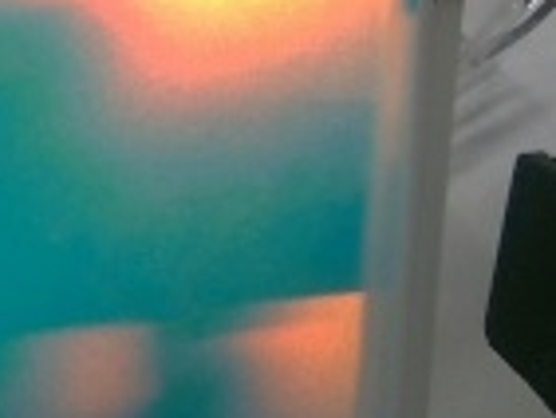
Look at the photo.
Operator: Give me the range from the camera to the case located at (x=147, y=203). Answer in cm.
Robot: 10
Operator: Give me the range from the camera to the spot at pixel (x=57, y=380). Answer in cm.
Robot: 9
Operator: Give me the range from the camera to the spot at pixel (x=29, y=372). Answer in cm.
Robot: 9
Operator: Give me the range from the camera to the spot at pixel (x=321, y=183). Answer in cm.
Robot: 10
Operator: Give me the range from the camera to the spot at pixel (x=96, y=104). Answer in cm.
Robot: 10
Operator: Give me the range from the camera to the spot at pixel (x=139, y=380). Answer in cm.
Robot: 9
